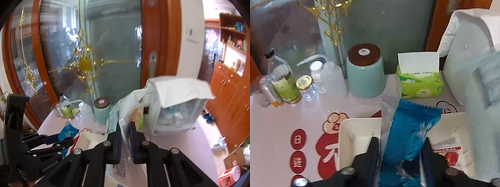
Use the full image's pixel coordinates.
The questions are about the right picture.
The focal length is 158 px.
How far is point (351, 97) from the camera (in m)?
0.470
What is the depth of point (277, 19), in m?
0.293
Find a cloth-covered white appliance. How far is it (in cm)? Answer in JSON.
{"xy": [475, 44], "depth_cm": 33.2}
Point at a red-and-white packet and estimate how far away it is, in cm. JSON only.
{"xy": [449, 154], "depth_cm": 34.1}
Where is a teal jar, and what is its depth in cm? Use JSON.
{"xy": [365, 75], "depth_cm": 39.7}
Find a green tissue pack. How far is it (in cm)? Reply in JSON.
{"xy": [419, 82], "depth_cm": 44.4}
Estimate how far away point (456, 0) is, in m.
0.373
